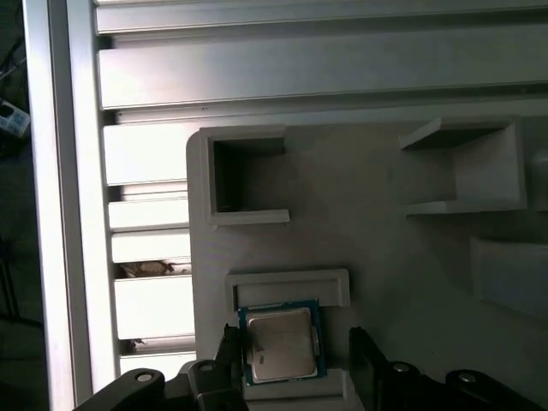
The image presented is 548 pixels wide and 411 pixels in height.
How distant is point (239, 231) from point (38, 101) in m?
0.123

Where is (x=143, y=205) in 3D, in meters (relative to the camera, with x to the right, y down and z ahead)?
(-0.068, -0.003, 0.175)

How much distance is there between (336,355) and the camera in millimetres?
167

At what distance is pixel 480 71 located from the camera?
17.8 cm

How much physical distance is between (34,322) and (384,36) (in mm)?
1072

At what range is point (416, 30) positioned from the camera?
17.9cm

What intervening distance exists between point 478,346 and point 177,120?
7.64 inches

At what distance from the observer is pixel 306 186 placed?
0.553 feet

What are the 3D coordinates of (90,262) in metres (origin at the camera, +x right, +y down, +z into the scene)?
(-0.095, 0.027, 0.174)

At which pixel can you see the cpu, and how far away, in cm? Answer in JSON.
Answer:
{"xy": [282, 345], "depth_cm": 15.5}

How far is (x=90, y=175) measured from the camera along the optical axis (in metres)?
0.174

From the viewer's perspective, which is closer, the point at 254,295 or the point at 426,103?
the point at 254,295

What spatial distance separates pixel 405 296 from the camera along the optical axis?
0.170 metres

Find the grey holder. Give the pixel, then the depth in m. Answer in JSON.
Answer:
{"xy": [342, 197], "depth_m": 0.169}

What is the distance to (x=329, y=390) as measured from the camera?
0.159 metres

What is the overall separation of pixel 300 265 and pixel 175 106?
0.343 ft

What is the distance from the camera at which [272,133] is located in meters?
0.132
